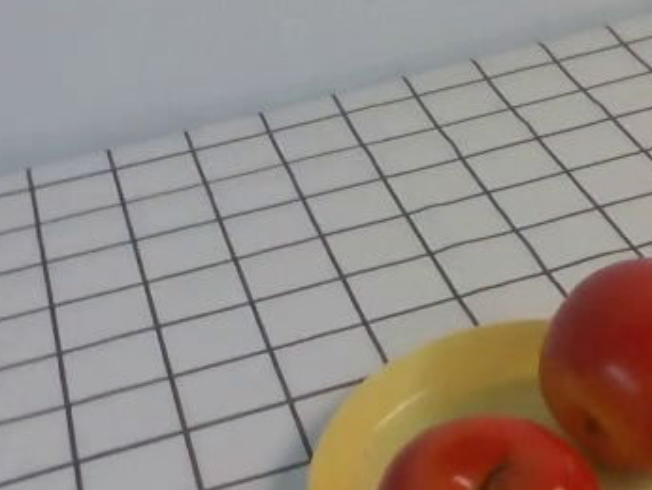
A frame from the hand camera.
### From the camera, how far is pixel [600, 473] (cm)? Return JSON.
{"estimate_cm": 44.1}

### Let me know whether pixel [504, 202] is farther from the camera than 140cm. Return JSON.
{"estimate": false}

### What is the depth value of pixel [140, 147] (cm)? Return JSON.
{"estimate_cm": 70.8}

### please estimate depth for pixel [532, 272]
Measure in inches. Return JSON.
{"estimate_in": 21.6}

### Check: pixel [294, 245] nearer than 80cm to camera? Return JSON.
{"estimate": true}

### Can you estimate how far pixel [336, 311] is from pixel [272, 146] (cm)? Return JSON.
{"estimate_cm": 16.3}

